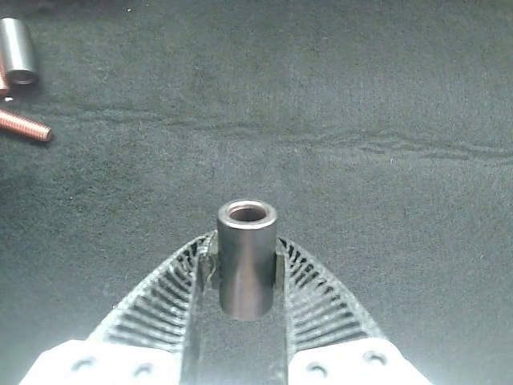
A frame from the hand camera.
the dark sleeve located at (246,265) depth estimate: 0.116 m
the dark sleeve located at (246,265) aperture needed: 0.019 m
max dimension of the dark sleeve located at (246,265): 0.041 m
